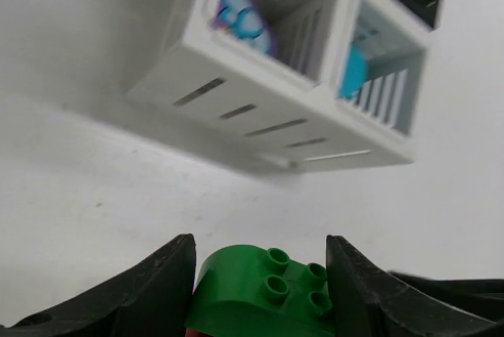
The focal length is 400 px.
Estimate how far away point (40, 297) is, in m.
0.277
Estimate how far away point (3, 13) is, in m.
0.263
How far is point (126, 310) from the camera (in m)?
0.083
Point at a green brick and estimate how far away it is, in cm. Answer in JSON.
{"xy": [262, 301], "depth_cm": 12.3}
